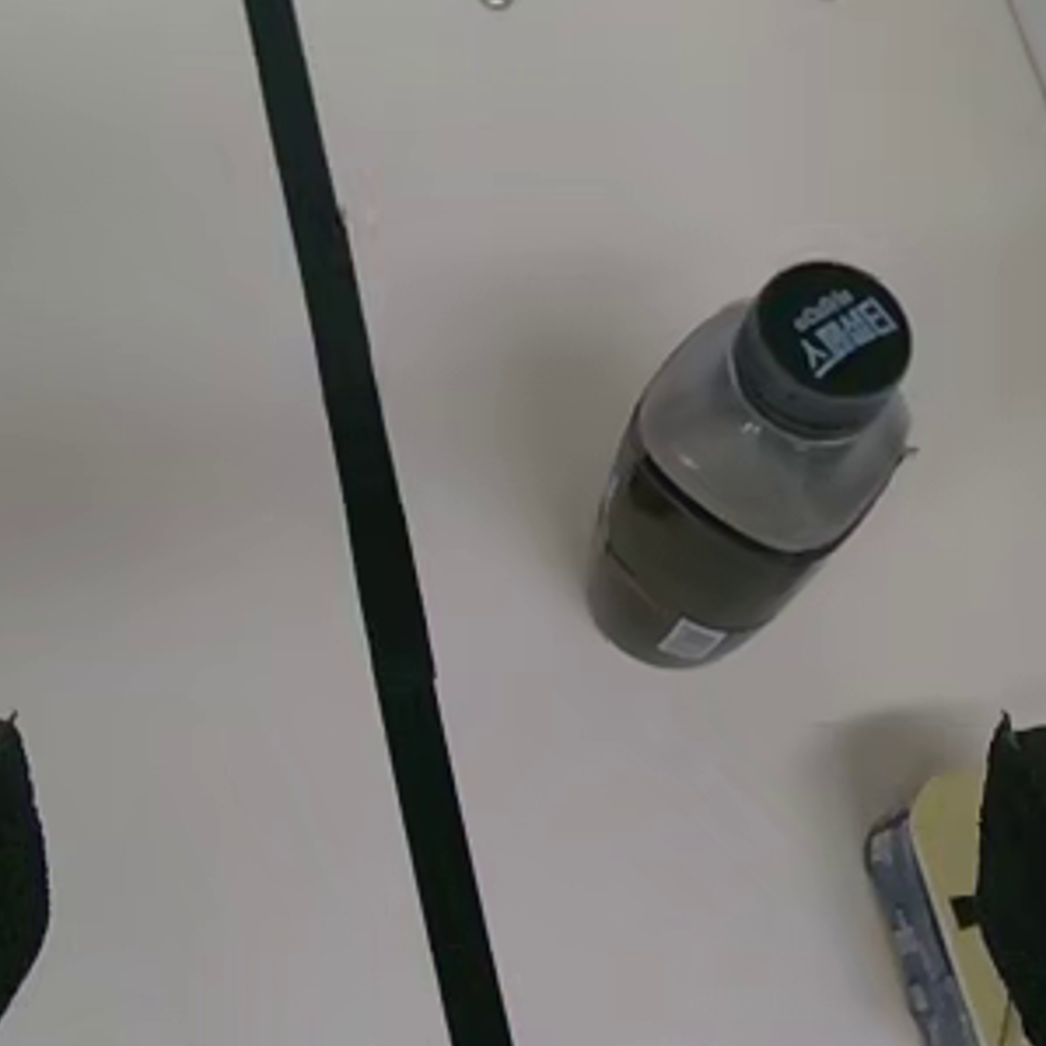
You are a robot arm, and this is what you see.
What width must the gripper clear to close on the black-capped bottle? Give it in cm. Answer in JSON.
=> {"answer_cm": 6.4}
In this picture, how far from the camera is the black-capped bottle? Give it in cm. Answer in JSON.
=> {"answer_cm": 33.7}
